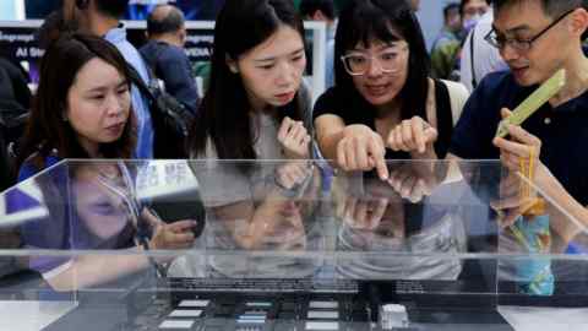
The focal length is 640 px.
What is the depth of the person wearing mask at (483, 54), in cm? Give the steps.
Edge pixels: (490, 5), (469, 92)
Physical size ~ 31.3 cm
Apparent size = sqrt((490 - 469)**2 + (92 - 5)**2) = 89 px
Depth = focal length * physical size / apparent size = 640 * 31.3 / 89 = 225.1 cm
